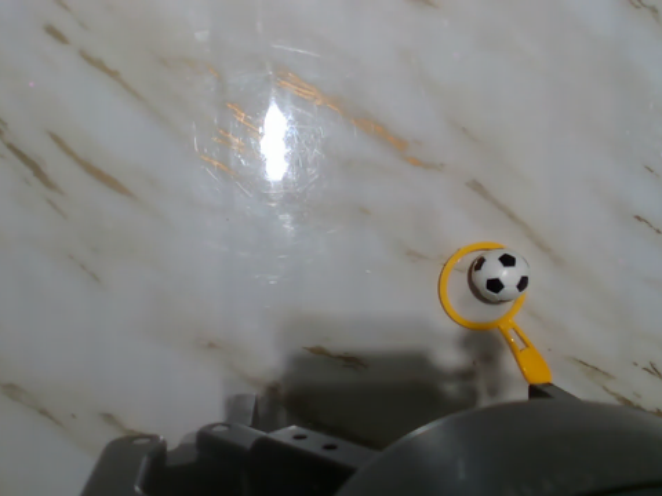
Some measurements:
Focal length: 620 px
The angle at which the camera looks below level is 85°.
